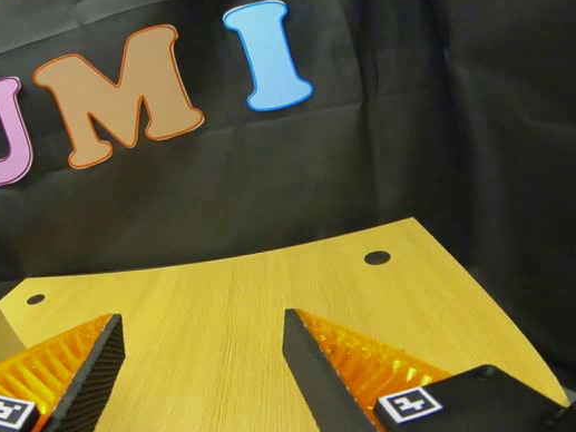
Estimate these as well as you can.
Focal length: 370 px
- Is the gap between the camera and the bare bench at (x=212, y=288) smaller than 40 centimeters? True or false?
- false
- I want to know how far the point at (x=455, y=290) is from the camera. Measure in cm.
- Looks like 60.1 centimeters.
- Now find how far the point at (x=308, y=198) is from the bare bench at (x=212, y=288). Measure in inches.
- Straight line: 13.3 inches.
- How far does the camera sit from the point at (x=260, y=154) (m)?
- It's 0.845 meters away.
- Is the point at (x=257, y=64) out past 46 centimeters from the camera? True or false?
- true
